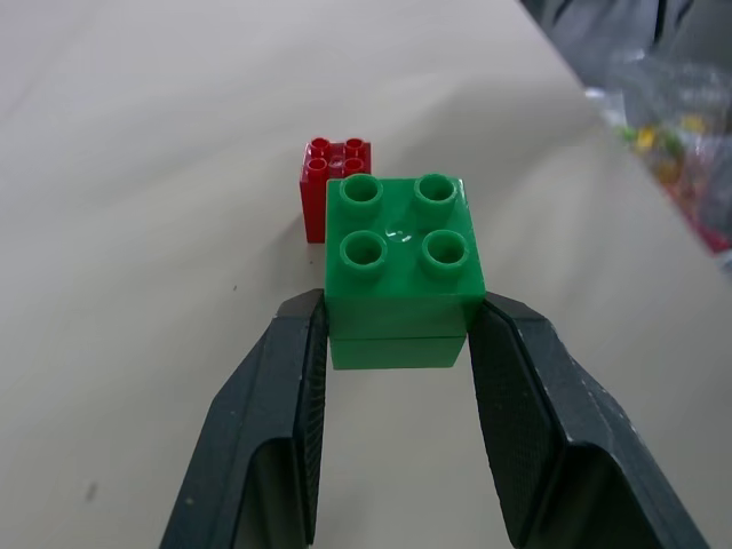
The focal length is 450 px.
I'm checking: the green cube located at (x=400, y=267) further than 3.7cm from the camera? Return JSON. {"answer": true}
Which is nearest the camera out of the surface at (x=462, y=313) and the surface at (x=364, y=150)? Return JSON. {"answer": "surface at (x=462, y=313)"}
If I'm looking through this camera, how far away is the surface at (x=254, y=350)? Use cm. Round it. Return JSON. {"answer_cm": 7}
Could you estimate how far the surface at (x=491, y=319) is from the camera? Use cm. Round it. Return JSON. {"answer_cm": 9}
please estimate depth for the surface at (x=337, y=336)
Use cm. Round it. Return JSON. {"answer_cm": 10}
Roughly how far is the green cube located at (x=400, y=267) from the surface at (x=601, y=268) in the actual scene? Use cm. Round it. Return JSON. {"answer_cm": 15}
What's the straight distance from the surface at (x=462, y=313) over to the surface at (x=364, y=150)? Use cm. Round it. Return JSON. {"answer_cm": 13}
